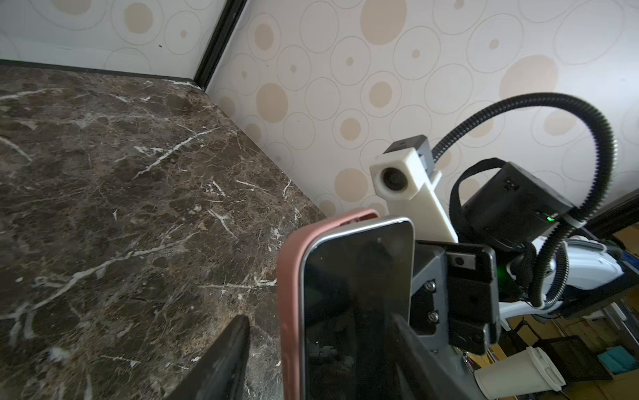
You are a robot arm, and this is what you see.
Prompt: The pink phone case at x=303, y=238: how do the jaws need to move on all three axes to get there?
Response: 0.2 in left, 1.5 in up and 0.4 in forward.

